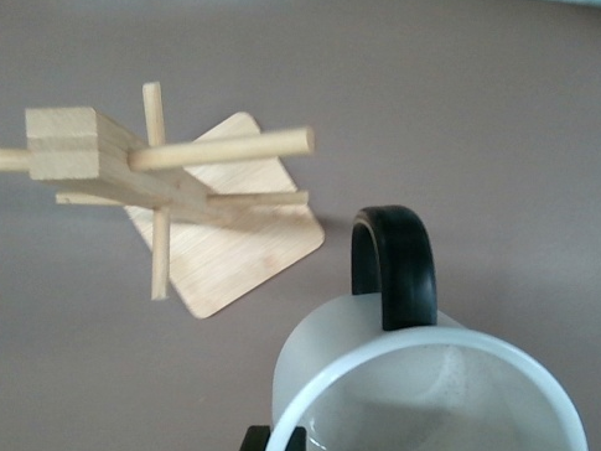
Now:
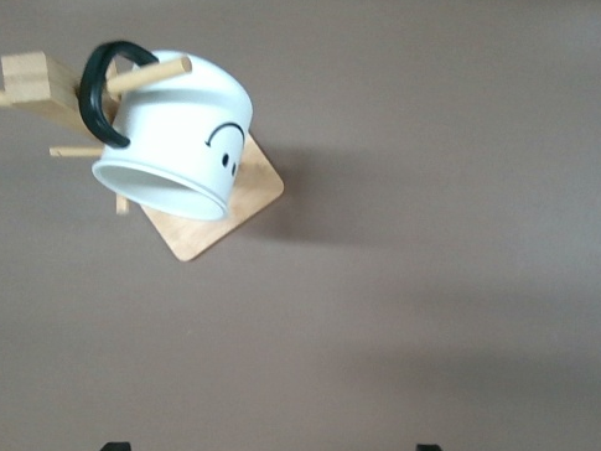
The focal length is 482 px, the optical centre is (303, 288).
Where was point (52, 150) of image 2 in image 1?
[59, 196]
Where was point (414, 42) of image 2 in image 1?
[482, 84]
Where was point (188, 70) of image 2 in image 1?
[313, 146]
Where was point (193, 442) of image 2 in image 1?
out of view
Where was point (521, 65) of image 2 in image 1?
[598, 118]
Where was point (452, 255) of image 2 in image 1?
[510, 327]
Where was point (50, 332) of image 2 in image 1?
[32, 392]
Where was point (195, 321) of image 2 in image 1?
[209, 388]
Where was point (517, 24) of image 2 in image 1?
[597, 72]
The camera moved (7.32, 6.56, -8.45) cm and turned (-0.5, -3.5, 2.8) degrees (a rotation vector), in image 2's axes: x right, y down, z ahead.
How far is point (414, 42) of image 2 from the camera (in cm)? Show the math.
Same point in image 1: (482, 84)
Lens distortion: small
With the camera's turn undone = (482, 84) rotated by (0.5, 3.5, -2.8) degrees = (506, 64)
Shift in x = 506 - 414 = 92 px
Pixels from centre = 506 - 303 = 203 px
Depth = (focal length × move right - pixels from centre × move ahead) / shift = (482 × 7.32 - 203 × (-8.45)) / 92 = (3528.24 - (-1715.35)) / 92 = 5243.59 / 92 = 57.0 cm
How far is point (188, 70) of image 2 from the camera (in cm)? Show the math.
Same point in image 1: (313, 146)
Lens distortion: small
With the camera's turn undone = (313, 146) rotated by (0.5, 3.5, -2.8) degrees = (335, 140)
Shift in x = 335 - 188 = 147 px
Pixels from centre = 335 - 303 = 32 px
Depth = (focal length × move right - pixels from centre × move ahead) / shift = (482 × 7.32 - 32 × (-8.45)) / 147 = (3528.24 - (-270.4)) / 147 = 3798.64 / 147 = 25.8 cm
